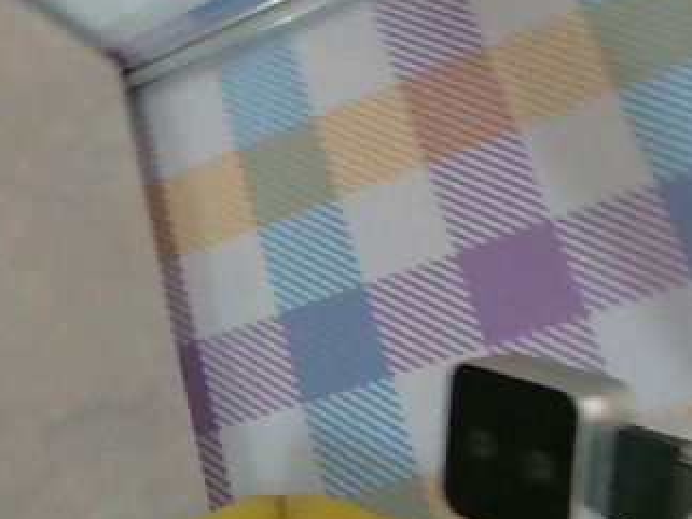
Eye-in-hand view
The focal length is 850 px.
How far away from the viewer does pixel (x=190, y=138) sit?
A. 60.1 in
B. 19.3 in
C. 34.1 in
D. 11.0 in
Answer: C
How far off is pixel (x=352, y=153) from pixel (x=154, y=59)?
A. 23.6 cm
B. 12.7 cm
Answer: A
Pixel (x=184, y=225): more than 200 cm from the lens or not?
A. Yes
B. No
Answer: B
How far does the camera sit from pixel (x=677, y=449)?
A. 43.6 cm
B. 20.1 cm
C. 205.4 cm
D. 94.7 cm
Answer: B
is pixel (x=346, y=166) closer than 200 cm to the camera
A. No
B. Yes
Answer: B
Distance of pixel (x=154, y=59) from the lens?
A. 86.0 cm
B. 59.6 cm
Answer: A
